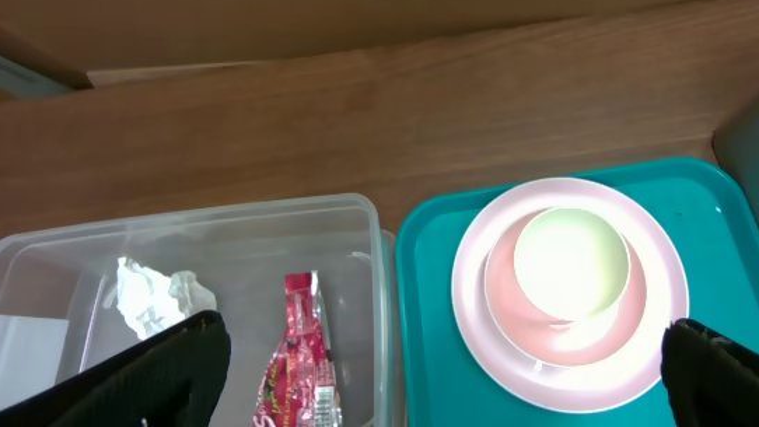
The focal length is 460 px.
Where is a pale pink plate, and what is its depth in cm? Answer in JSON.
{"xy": [584, 389], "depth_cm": 34.2}
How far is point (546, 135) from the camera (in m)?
0.45
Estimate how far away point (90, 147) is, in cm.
51.3
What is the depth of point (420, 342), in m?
0.38
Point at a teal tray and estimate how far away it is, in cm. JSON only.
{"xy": [688, 193], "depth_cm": 40.2}
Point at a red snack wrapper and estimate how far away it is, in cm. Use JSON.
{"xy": [298, 401], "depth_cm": 35.8}
